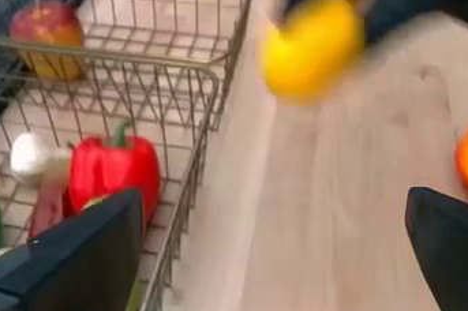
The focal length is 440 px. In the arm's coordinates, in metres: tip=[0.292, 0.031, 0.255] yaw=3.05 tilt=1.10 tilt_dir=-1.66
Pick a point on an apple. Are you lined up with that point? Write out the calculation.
Apple: at (47, 23)
Spot straight below the gripper: below the picture
Offset right in the picture ≈ -0.211 m
Offset up in the picture ≈ 0.341 m
Picture right, in the arm's axes = (cos(yaw), sin(yaw)) = (cos(3.05), sin(3.05)) = (-0.996, 0.091)
Picture up, in the arm's axes = (-sin(yaw), cos(yaw)) = (-0.091, -0.996)
Move = offset right · picture right + offset up · picture up = -0.211 · (-0.996, 0.091) + 0.341 · (-0.091, -0.996) = (0.179, -0.359) m
Goal = tip + move = (0.292, 0.031) + (0.179, -0.359) = (0.471, -0.328) m
Distance to move = √(0.179² + (-0.359)²) = 0.401 m
Lined up (within 0.02 m)? 0.401 ≥ 0.02, so no
